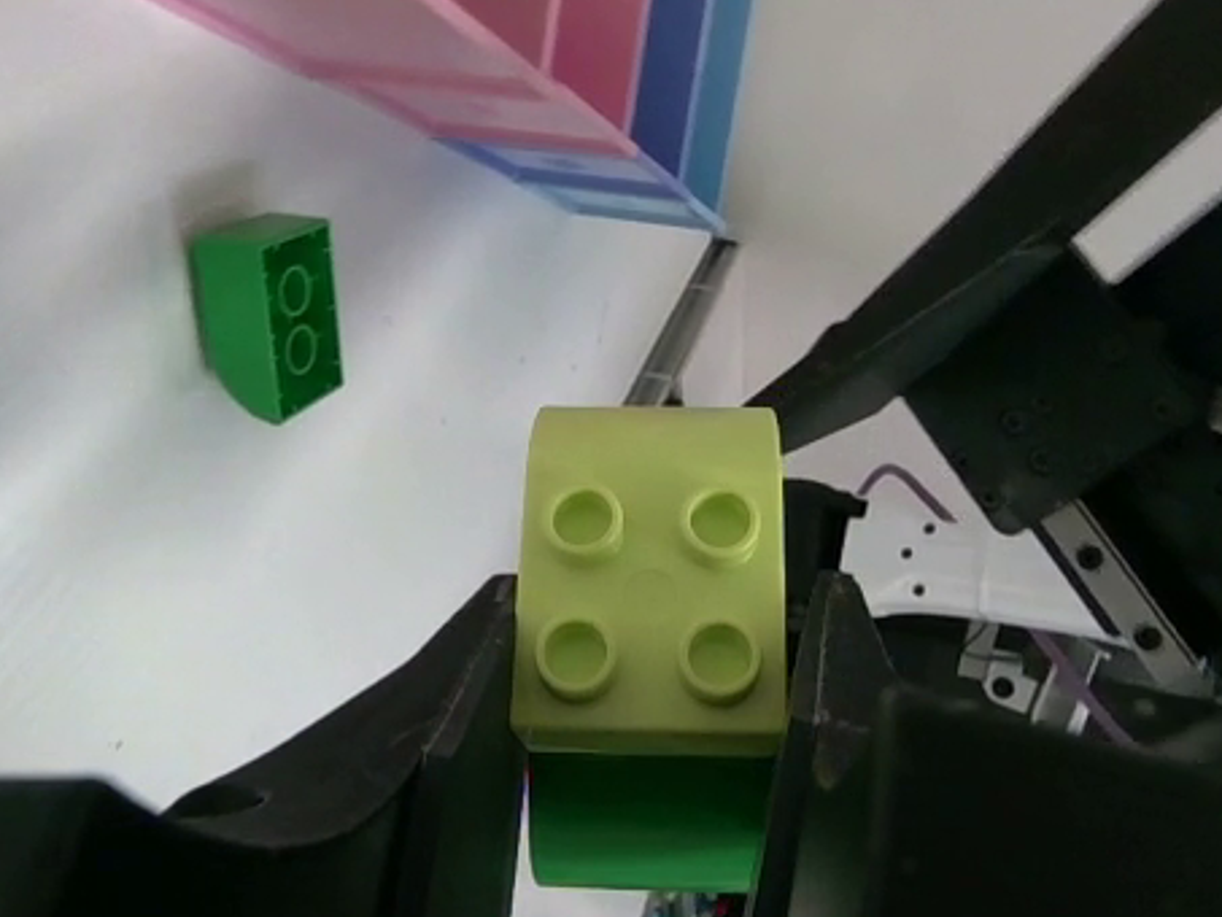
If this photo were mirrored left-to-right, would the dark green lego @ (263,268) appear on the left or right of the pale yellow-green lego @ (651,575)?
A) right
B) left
A)
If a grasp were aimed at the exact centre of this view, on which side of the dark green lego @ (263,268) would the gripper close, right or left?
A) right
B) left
A)
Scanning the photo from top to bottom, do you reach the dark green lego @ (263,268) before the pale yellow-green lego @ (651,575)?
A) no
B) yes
B)
